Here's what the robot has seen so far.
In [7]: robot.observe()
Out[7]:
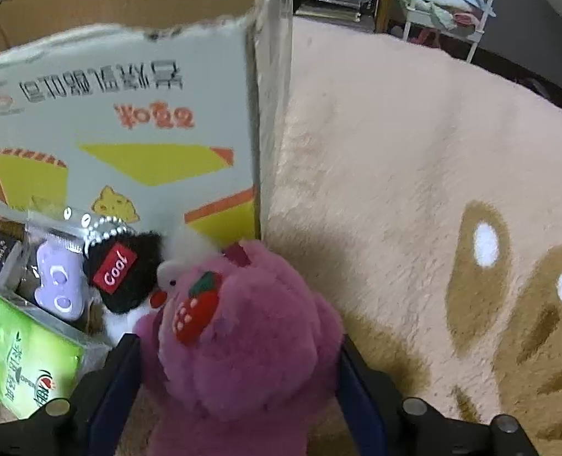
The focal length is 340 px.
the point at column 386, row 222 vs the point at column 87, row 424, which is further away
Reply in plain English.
The point at column 386, row 222, it's more distant.
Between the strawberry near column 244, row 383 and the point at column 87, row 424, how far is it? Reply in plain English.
About 1.6 inches, straight-line.
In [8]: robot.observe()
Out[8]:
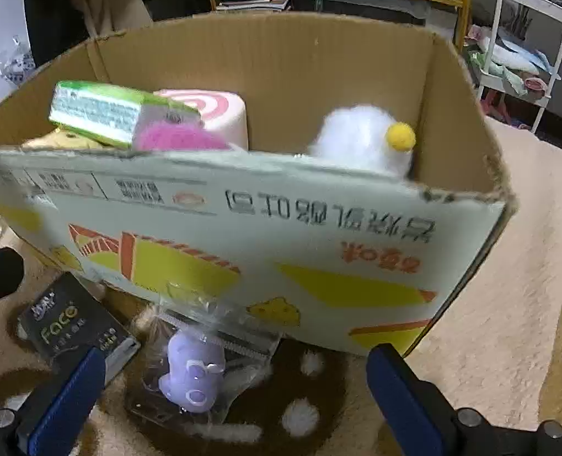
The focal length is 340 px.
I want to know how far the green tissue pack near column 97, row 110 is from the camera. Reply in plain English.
It's about 5.8 inches away.
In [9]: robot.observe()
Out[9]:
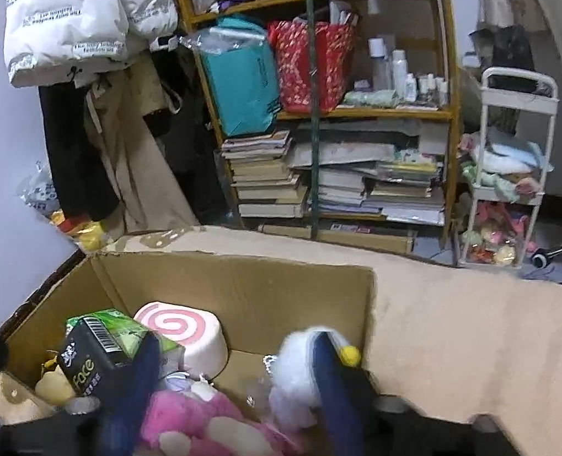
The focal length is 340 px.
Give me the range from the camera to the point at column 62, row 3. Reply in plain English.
It's about 19.6 inches away.
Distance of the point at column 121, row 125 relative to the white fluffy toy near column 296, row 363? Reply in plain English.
About 36.4 inches apart.
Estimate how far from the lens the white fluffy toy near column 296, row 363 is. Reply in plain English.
Close to 8.7 inches.
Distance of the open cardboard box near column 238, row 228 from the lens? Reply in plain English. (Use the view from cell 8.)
Looks like 4.0 inches.
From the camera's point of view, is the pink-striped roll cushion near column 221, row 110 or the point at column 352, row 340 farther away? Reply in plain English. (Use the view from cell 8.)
It would be the pink-striped roll cushion near column 221, row 110.
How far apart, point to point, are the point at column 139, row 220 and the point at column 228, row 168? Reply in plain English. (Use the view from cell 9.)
Looks like 13.8 inches.
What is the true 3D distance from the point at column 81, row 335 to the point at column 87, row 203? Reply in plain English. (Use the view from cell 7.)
Around 2.4 inches, point to point.
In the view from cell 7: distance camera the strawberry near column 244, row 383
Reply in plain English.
Maybe 3.2 inches.
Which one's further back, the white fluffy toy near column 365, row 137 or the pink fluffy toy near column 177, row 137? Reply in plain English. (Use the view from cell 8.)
Looks like the white fluffy toy.
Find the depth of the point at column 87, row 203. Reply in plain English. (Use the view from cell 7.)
The depth is 5.3 inches.
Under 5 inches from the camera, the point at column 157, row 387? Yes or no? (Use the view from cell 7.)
Yes
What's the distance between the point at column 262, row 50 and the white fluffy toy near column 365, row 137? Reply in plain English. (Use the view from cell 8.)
roughly 3.3 inches
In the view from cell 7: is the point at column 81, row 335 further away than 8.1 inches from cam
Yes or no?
No
